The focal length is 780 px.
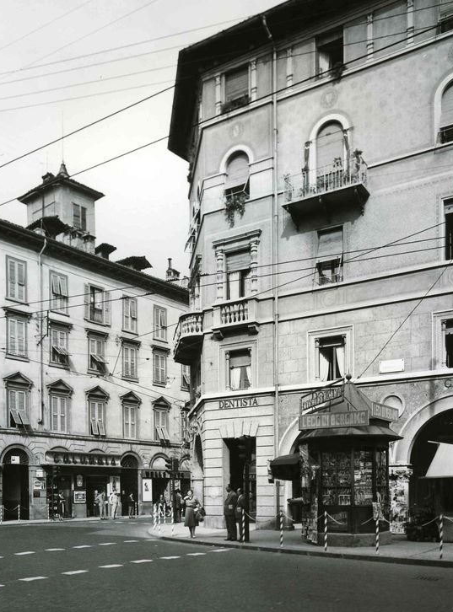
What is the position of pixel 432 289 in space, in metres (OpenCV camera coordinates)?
(6.06, -0.48, 22.95)

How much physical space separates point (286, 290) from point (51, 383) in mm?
21364

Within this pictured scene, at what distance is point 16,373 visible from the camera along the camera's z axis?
136 feet

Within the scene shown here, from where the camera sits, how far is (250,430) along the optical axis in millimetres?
27056

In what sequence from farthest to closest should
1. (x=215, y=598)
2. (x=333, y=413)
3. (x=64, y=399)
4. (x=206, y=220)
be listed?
1. (x=64, y=399)
2. (x=206, y=220)
3. (x=333, y=413)
4. (x=215, y=598)

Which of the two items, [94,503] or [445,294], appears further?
[94,503]

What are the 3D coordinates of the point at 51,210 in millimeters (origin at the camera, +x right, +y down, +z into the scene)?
(-11085, -6053, 49897)

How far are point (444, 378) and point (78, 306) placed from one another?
92.7 ft

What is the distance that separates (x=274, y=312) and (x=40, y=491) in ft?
71.8

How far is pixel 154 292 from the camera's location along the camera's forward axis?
53.0 metres

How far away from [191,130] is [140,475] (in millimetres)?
23862

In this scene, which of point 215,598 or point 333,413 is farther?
point 333,413

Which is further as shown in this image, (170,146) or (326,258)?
(170,146)

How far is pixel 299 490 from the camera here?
85.5ft

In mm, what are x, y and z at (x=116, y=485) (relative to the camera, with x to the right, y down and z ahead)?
(-6600, 10797, 47405)

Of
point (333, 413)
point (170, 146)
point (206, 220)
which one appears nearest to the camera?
point (333, 413)

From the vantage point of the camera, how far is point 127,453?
160 ft

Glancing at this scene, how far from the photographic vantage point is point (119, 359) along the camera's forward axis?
49.1 metres

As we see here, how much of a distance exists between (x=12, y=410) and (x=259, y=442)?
1918cm

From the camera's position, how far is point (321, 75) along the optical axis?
87.5ft

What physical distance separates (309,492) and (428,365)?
5521 millimetres

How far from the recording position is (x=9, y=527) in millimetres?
33500

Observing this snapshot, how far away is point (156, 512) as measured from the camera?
29.3m
